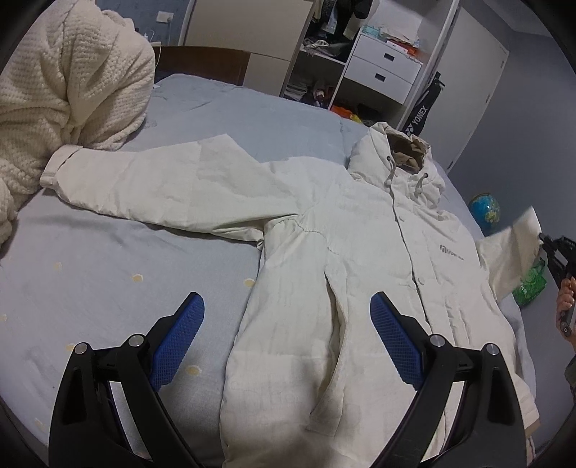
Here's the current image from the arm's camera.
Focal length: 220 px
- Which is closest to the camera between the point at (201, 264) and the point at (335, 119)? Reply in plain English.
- The point at (201, 264) is closer to the camera.
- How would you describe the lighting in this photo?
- Bright and fairly even.
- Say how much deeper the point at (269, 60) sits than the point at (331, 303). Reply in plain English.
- Roughly 957 mm.
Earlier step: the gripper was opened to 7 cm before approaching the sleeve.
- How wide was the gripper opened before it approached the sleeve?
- The gripper was opened to 7 cm.
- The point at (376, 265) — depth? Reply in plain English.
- The camera is 294 mm from the point at (376, 265).
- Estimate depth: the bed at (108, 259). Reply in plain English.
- Maybe 198 mm.
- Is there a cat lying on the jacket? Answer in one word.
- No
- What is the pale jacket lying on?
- It is spread out on a bed with a grey cover.
